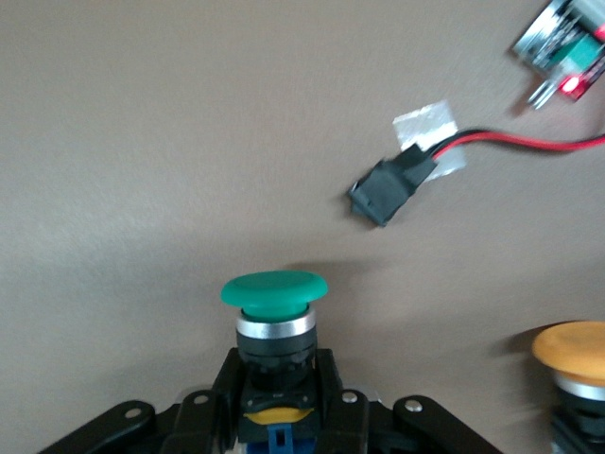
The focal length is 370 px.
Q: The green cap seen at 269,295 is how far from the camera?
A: About 127 mm from the camera.
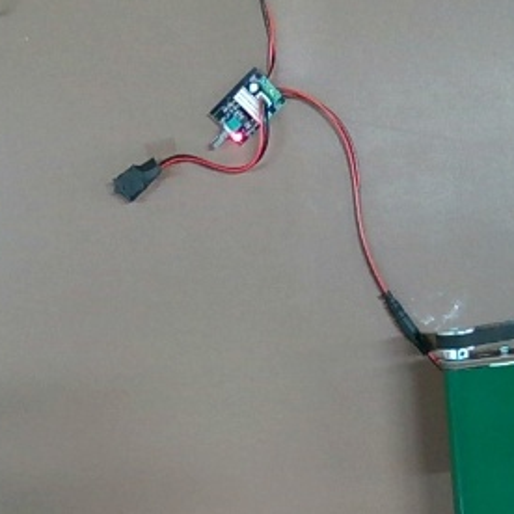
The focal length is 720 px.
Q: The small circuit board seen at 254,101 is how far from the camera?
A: About 549 mm from the camera.
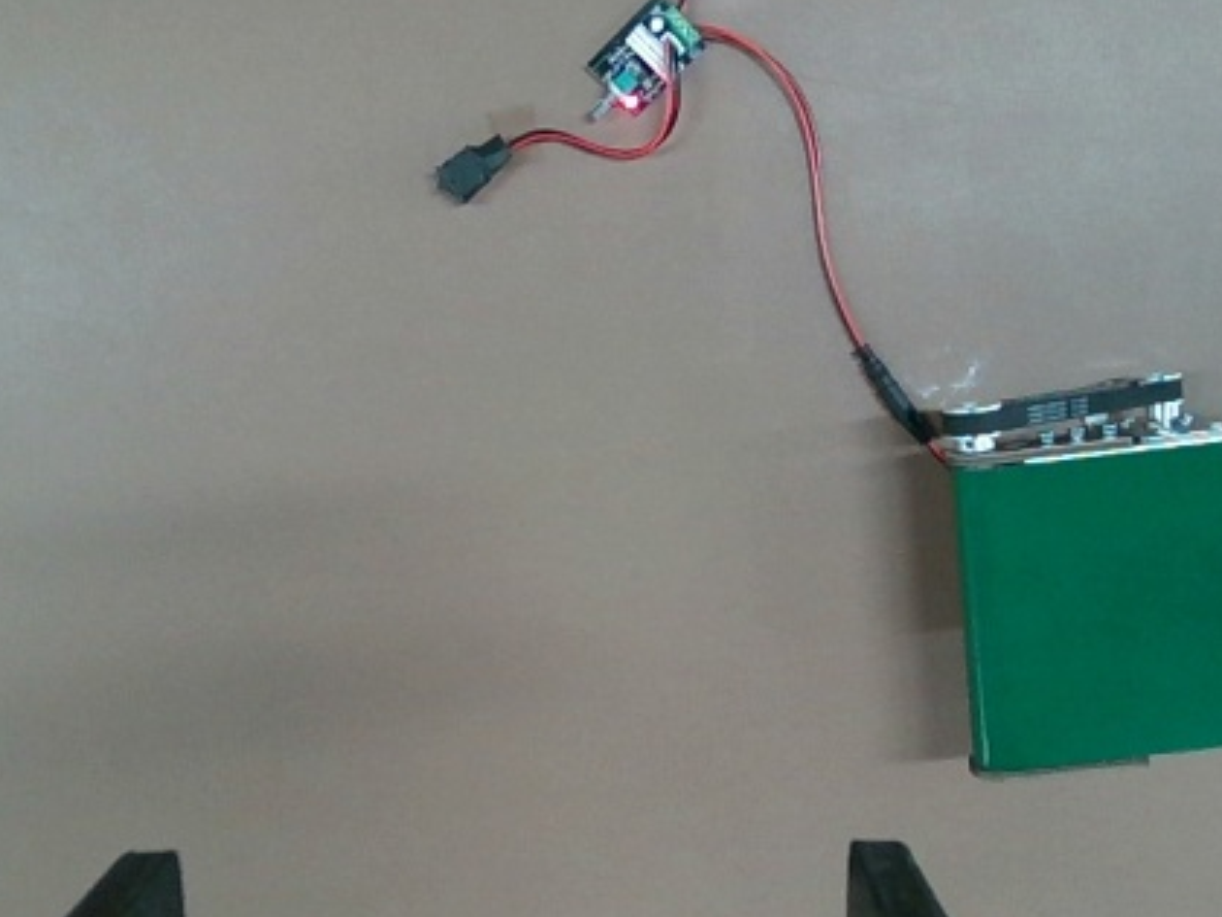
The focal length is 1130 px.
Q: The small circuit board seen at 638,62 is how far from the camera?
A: About 549 mm from the camera.
